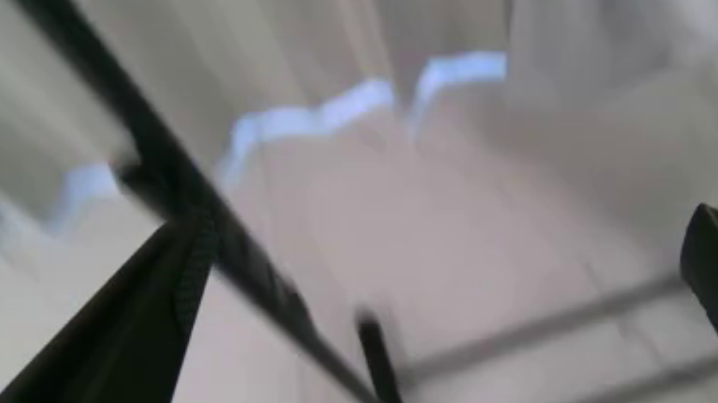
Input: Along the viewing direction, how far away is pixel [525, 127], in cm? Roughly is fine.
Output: 120 cm
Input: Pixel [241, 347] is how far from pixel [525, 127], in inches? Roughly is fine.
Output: 27 in
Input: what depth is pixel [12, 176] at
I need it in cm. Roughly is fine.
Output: 124 cm
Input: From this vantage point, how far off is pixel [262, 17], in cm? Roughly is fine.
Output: 110 cm
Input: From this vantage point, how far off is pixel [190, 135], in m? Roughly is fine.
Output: 1.21 m
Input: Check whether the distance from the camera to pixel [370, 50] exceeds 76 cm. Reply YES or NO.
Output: YES
